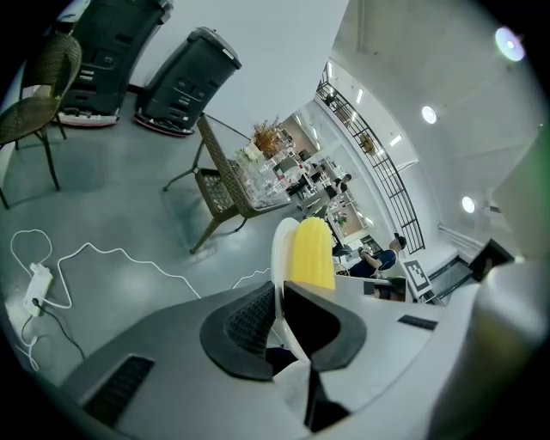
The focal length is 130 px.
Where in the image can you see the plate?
(281, 259)

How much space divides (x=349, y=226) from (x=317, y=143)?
3.753 metres

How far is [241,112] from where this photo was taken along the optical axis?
201.8 cm

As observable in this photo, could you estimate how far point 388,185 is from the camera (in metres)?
3.933

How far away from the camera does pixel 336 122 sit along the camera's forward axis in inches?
158.07

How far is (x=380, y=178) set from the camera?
3987 mm

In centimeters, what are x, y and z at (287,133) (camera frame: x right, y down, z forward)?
(47.1, -384.4, 518.9)

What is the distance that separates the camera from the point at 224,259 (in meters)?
1.026

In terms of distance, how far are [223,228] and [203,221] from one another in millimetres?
206

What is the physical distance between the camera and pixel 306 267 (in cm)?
11.9

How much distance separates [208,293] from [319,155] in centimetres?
529.6

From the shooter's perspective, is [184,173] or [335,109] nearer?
[184,173]

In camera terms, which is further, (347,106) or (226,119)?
(347,106)

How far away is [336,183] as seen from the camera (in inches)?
144.87

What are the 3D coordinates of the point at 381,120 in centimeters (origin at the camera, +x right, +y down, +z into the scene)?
(380.6, -358.2, 323.9)

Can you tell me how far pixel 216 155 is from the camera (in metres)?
0.521

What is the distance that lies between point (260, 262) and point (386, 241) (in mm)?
5776

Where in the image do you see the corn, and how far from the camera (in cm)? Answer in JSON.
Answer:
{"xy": [311, 255], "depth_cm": 12.3}

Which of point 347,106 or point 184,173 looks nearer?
point 184,173
